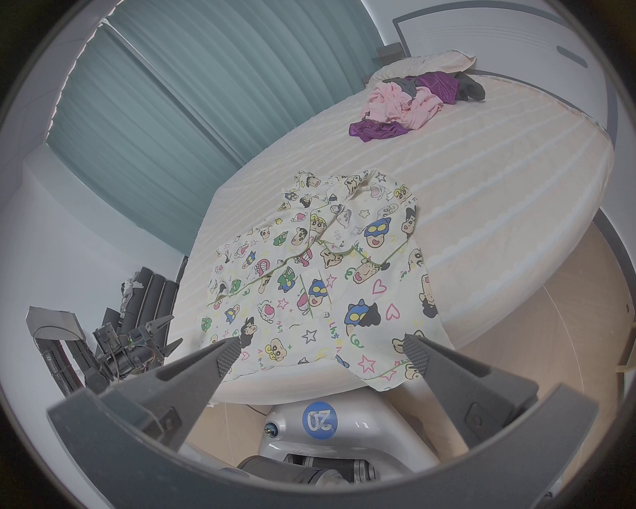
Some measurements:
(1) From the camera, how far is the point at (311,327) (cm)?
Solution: 26.9
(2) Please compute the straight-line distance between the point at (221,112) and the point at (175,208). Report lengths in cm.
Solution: 122.9
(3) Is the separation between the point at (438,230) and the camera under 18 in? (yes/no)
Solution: Yes.
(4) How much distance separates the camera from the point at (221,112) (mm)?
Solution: 1083
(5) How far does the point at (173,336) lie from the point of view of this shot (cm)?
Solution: 52.2
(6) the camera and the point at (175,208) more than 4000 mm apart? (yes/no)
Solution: No.
